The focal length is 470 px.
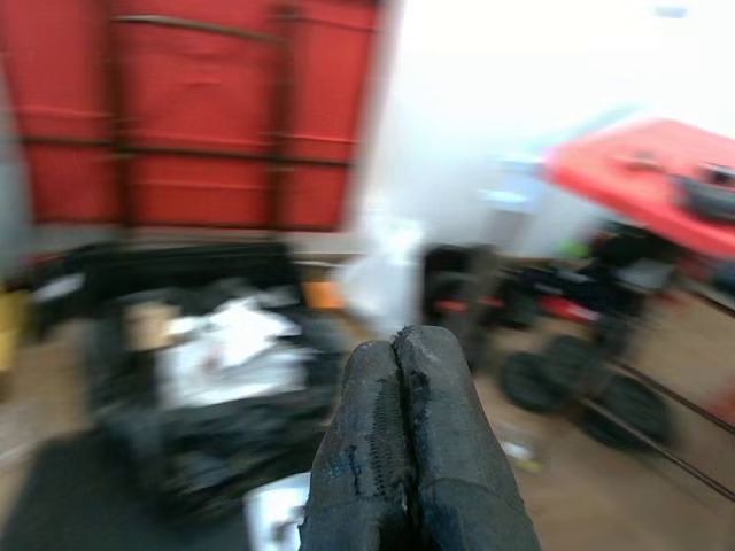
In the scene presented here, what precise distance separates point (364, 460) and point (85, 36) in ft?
3.989

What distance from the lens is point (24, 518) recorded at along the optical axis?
2.716ft

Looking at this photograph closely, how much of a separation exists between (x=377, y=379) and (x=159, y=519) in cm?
99.0

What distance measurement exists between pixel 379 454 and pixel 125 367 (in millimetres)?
953

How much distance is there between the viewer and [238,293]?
1071 mm

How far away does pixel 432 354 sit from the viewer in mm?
83

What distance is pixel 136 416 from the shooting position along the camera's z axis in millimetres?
824

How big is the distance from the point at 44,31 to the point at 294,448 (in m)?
0.992

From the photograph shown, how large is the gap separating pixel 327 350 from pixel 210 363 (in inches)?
9.61

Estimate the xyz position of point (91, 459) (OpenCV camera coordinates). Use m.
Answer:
(-0.574, 0.372, 0.923)

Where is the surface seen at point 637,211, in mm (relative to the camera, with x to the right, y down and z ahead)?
(384, -92, 686)

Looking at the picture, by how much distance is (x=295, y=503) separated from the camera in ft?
3.002

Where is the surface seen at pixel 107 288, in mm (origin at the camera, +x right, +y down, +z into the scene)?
(-572, 30, 977)

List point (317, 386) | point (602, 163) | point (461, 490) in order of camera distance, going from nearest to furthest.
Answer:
point (461, 490)
point (602, 163)
point (317, 386)

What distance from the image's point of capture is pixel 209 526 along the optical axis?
0.870 metres

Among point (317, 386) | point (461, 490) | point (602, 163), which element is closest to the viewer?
point (461, 490)

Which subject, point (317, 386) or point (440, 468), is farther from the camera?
point (317, 386)

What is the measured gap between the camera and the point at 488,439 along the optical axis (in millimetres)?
70

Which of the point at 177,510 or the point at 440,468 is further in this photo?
the point at 177,510

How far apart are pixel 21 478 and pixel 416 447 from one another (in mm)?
1112

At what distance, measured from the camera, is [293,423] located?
90.3 centimetres

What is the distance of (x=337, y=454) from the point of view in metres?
0.069
